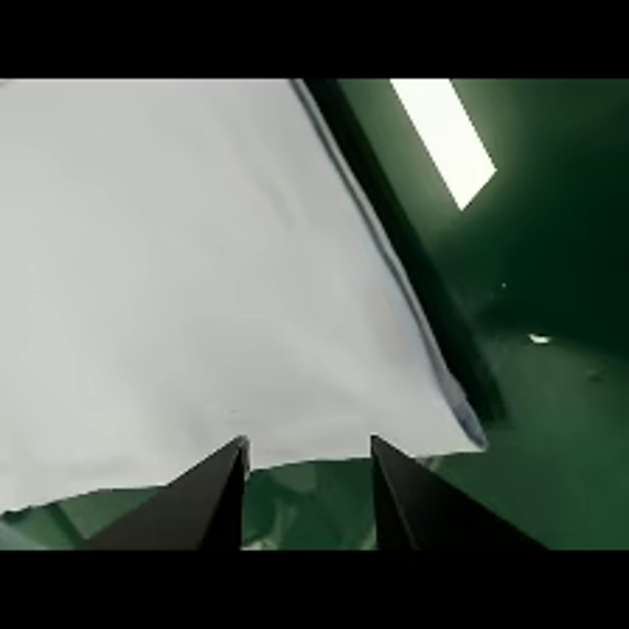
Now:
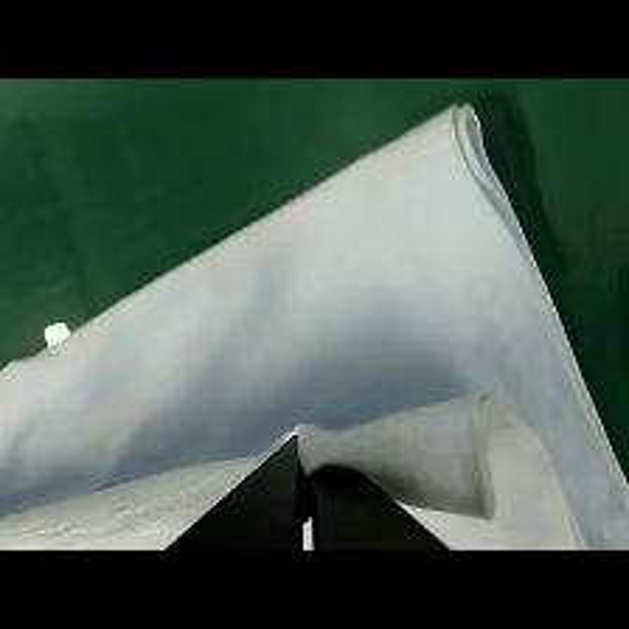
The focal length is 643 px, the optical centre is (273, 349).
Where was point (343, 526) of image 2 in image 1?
on the gripper
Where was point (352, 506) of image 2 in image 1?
on the gripper
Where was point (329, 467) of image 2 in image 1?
on the gripper
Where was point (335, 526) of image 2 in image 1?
on the gripper
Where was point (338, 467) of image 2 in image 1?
on the gripper
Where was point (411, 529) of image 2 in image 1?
on the gripper
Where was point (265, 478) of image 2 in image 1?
on the gripper
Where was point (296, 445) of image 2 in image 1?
on the gripper
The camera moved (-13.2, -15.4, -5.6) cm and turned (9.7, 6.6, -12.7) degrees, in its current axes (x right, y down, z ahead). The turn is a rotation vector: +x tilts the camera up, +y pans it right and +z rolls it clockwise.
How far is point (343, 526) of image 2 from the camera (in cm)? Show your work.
In image 1: it moves with the camera, so can't triangulate
Estimated depth ≈ 11.4 cm
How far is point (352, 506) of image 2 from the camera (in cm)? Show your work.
In image 1: it moves with the camera, so can't triangulate
Estimated depth ≈ 12.2 cm
